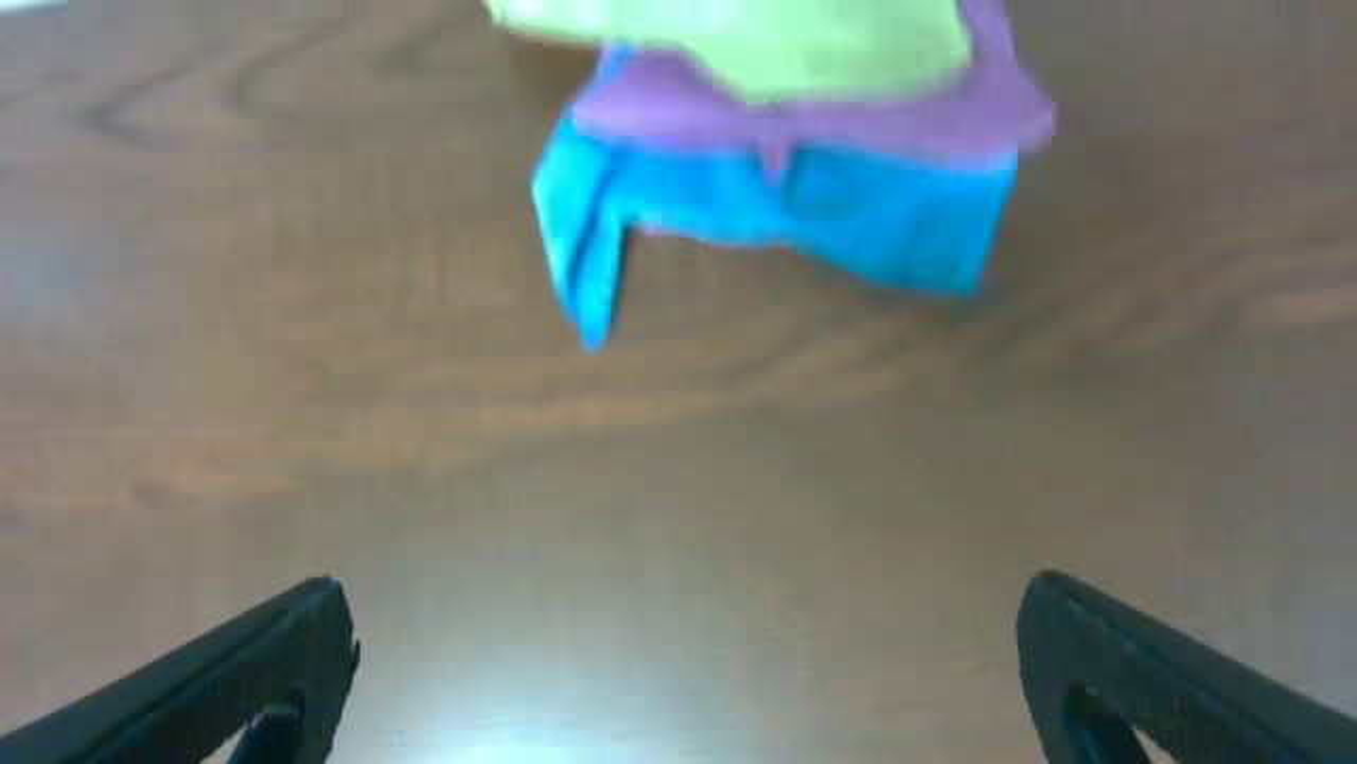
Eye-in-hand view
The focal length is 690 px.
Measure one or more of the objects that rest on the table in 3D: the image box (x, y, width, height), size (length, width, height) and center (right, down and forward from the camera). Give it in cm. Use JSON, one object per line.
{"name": "blue cloth", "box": [532, 115, 486, 235], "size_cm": [23.4, 10.3, 4.2], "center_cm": [4.4, -6.9, 33.9]}

